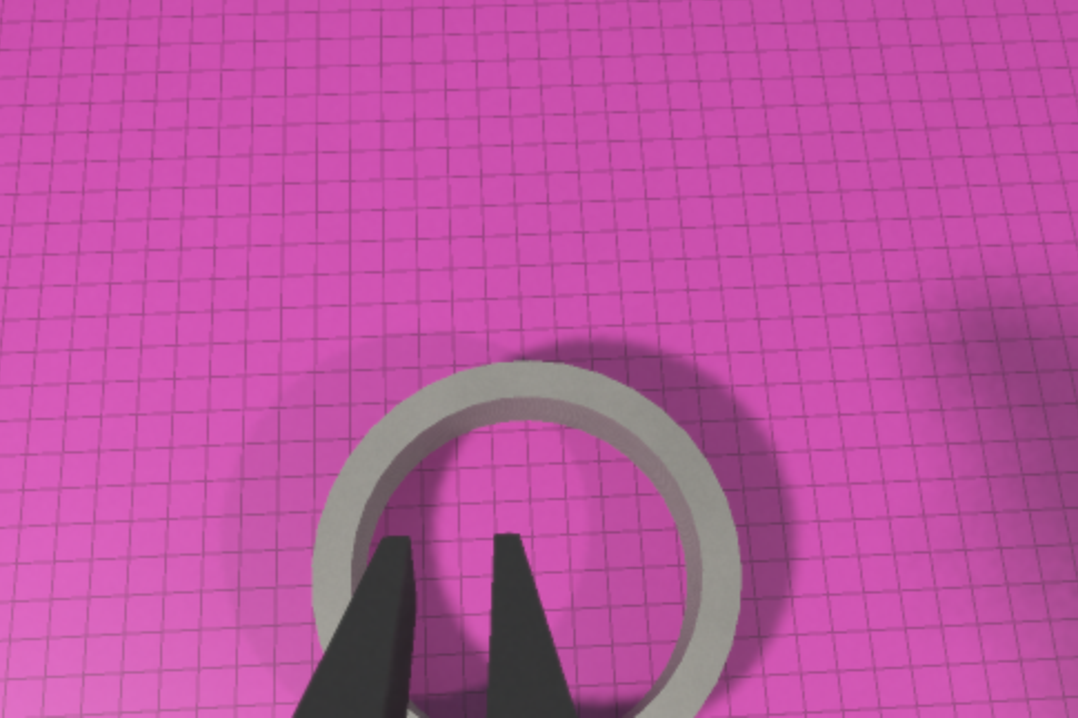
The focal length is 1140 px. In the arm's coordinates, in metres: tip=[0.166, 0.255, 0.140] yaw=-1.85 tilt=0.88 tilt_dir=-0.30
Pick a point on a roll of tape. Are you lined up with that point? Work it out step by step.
Roll of tape: at (581, 412)
Going straight down, the gripper lands at: (487, 631)
Gap right in the image: about 0.022 m
Gap up in the image: about 0.047 m
Image right, in the arm's axes = (cos(yaw), sin(yaw)) = (cos(-1.85), sin(-1.85)) = (-0.276, -0.961)
Image up, in the arm's axes = (-sin(yaw), cos(yaw)) = (0.961, -0.276)
Move = gap right * image right + gap up * image up = 0.022 * (-0.276, -0.961) + 0.047 * (0.961, -0.276) = (0.039, -0.034) m
New position = tip + move = (0.166, 0.255) + (0.039, -0.034) = (0.205, 0.221) m
Length of the move = sqrt(0.039^2 + (-0.034)^2) = 0.052 m
Lined up (within 0.02 m)? 0.052 >= 0.02, so no
